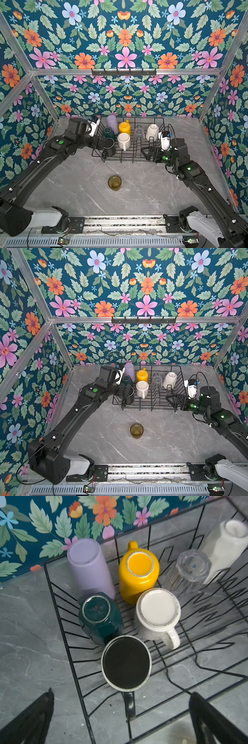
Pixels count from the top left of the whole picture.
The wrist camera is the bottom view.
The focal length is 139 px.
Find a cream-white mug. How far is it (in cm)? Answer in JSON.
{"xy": [158, 612], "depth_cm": 25.1}
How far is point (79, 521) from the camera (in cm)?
38.6
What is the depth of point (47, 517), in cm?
34.7
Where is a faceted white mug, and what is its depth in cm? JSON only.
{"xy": [225, 545], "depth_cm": 26.5}
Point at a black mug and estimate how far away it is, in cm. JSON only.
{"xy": [126, 663], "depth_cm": 21.5}
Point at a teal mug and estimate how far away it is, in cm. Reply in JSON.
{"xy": [99, 616], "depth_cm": 21.9}
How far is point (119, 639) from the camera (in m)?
0.22
